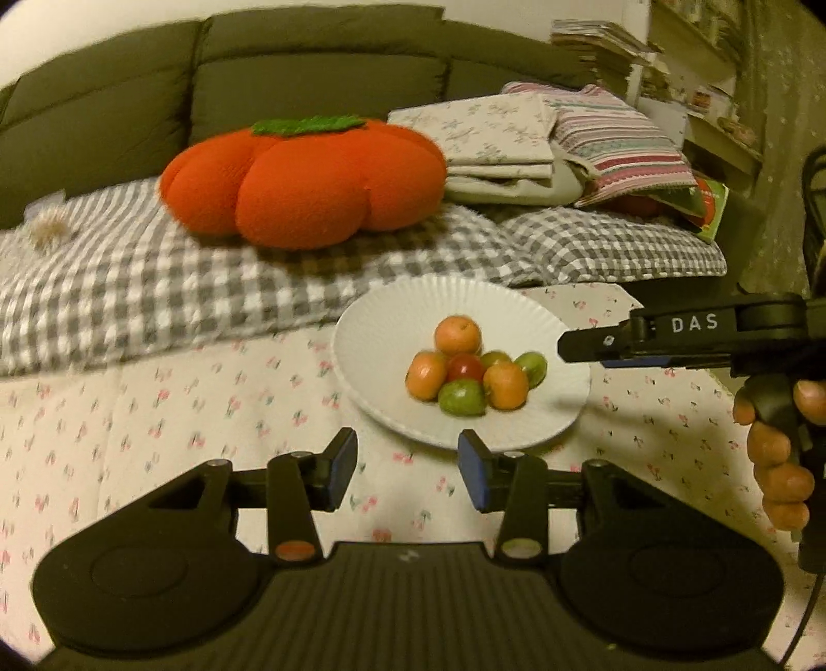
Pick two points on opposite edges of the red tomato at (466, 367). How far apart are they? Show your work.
True span ≈ 2.9 cm
Endpoints: (447, 367), (483, 367)
Span in the image = 483 − 447 = 36 px
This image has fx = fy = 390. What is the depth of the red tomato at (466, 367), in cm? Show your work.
Depth = focal length × true span ÷ span in the image = 390 × 2.9 ÷ 36 = 31.4 cm
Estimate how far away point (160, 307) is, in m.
0.311
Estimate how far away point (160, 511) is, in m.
0.065
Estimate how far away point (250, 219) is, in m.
0.316
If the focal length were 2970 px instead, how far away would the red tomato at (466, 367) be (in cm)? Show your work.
Depth = focal length × true span ÷ span in the image = 2970 × 2.9 ÷ 36 = 239.2 cm
